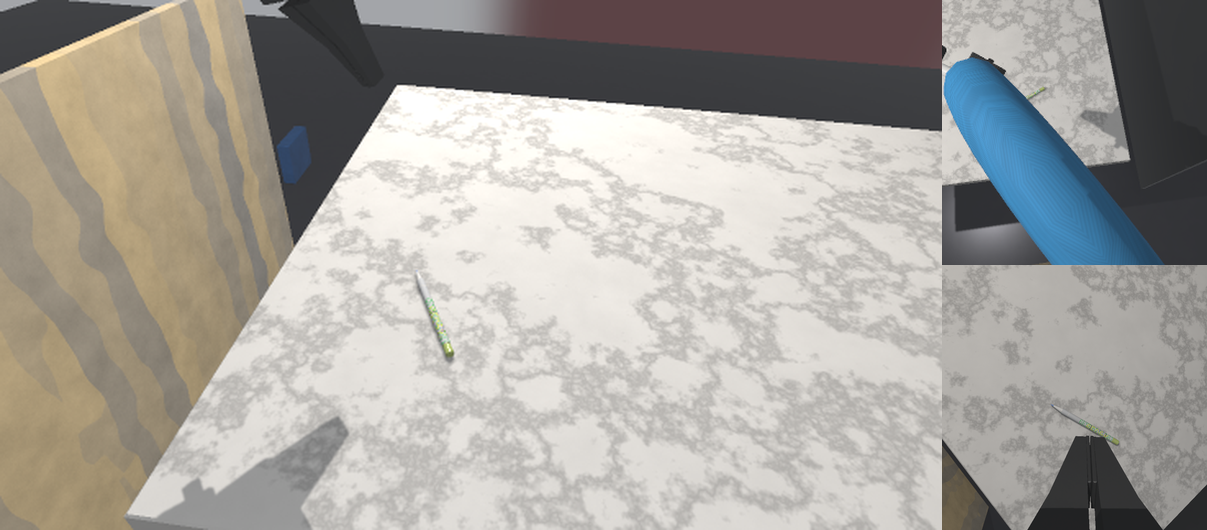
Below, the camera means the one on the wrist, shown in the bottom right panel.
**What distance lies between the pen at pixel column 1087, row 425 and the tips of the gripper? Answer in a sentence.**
The pen at pixel column 1087, row 425 sits 24.3 cm from the gripper's fingertips.

